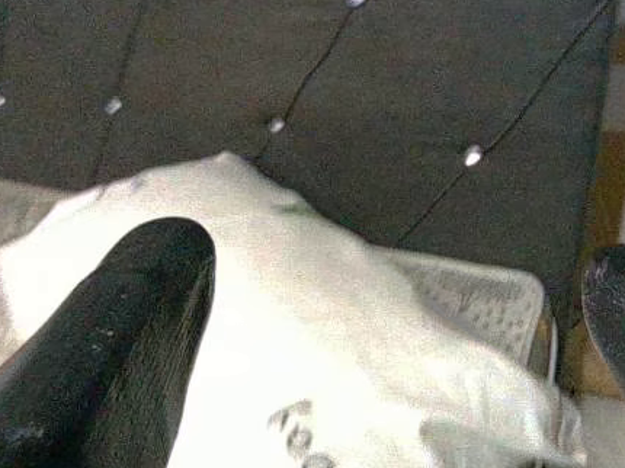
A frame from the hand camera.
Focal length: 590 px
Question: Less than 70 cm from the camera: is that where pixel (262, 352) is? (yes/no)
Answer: Yes.

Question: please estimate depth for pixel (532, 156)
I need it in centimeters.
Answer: 63.9 cm.

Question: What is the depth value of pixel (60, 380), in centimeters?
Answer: 6.4 cm.

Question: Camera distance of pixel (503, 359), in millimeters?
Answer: 450 mm.

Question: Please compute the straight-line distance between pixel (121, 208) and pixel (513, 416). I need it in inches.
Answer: 19.2 in.

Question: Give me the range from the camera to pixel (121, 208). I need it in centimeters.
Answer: 70.5 cm.

